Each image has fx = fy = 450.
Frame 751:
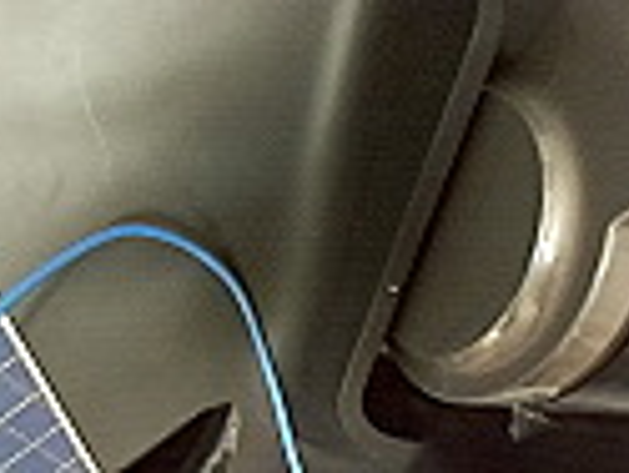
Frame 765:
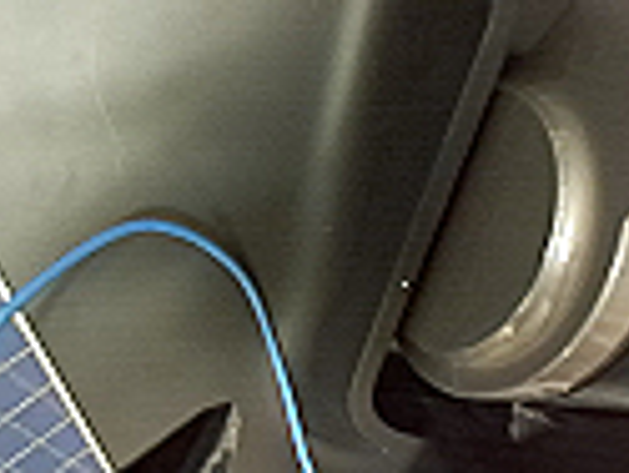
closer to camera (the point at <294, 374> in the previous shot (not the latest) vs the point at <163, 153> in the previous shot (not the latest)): the point at <163, 153> in the previous shot (not the latest)
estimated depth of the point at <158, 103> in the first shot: 6.4 inches
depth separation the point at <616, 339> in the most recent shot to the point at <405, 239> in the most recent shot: 1.7 inches
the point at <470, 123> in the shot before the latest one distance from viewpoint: 6.4 inches
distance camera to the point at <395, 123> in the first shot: 6.6 inches
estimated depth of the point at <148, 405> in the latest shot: 7.3 inches
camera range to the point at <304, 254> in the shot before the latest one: 7.4 inches
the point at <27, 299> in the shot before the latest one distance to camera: 6.3 inches
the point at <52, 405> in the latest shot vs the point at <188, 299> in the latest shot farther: the point at <52, 405> in the latest shot
